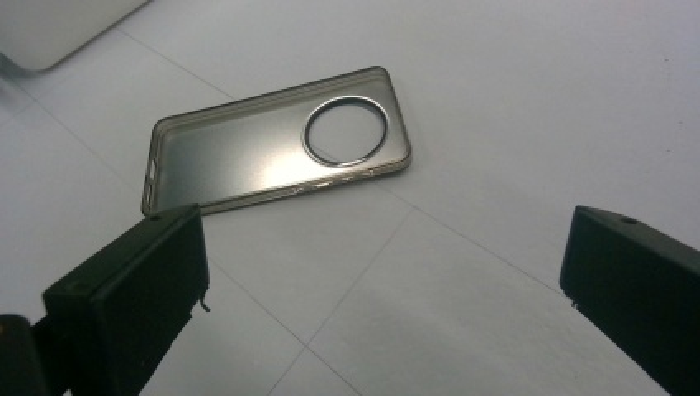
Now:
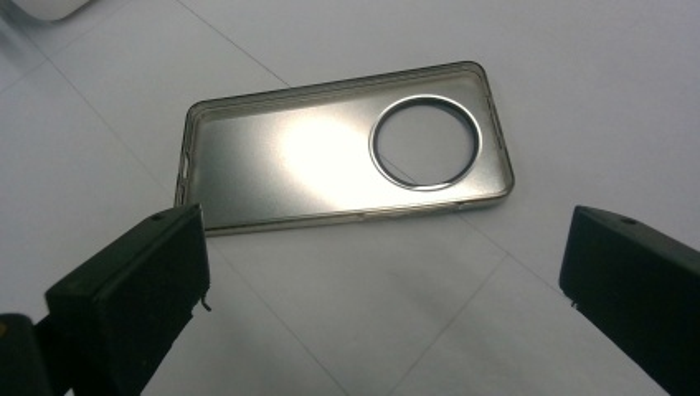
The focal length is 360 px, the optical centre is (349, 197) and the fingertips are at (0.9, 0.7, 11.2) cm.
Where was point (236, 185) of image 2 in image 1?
[194, 179]
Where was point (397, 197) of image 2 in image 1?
[323, 173]
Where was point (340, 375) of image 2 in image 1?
[282, 315]
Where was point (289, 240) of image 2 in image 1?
[238, 214]
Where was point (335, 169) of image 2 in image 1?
[275, 157]
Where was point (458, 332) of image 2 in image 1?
[377, 270]
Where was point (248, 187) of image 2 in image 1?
[204, 179]
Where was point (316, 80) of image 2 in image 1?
[257, 93]
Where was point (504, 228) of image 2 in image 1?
[410, 188]
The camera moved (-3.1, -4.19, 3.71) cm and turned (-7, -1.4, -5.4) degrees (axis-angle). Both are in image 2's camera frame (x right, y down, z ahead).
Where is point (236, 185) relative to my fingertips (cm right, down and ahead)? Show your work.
Match in image 1: (194, 179)
Lens distortion: small
Without the rotation = (194, 179) rotated by (7, 1.4, 5.4) degrees = (206, 121)
Shift in y = 121 - 185 = -64 px
Pixels from centre = 121 - 197 = -76 px
Depth = (focal length * move down - pixels from centre * move ahead) / shift = (360 * (-4.19) - (-76) * 3.71) / (-64) = (-1508.4 - (-281.96)) / (-64) = -1226.44 / (-64) = 19.2 cm
Right of the camera = (x - centre x) * depth / focal length = (236 - 349) * 19.2 / 360 = -6.0 cm
Down from the camera = (y - centre y) * depth / focal length = (185 - 197) * 19.2 / 360 = -0.6 cm
From the fingertips = (right, down, depth) - fingertips = (-6.0, -0.6, 19.2) - (0.9, 0.7, 11.2) = (-6.9, -1.3, 8.0) cm
If I closed now, would that point be between the fingertips? no
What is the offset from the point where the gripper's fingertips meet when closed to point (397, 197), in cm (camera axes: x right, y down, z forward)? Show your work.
Match in image 1: (323, 173)
Lens distortion: small
Without the rotation = (323, 173) rotated by (7, 1.4, 5.4) degrees = (336, 126)
Shift in y = 126 - 197 = -71 px
Pixels from centre = 126 - 197 = -71 px
Depth = (focal length * move down - pixels from centre * move ahead) / shift = (360 * (-4.19) - (-71) * 3.71) / (-71) = (-1508.4 - (-263.41)) / (-71) = -1244.99 / (-71) = 17.5 cm
Right of the camera = (x - centre x) * depth / focal length = (397 - 349) * 17.5 / 360 = 2.3 cm
Down from the camera = (y - centre y) * depth / focal length = (197 - 197) * 17.5 / 360 = 0.0 cm
From the fingertips = (right, down, depth) - fingertips = (2.3, 0.0, 17.5) - (0.9, 0.7, 11.2) = (1.4, -0.7, 6.3) cm
If I closed now, would that point be between the fingertips? no
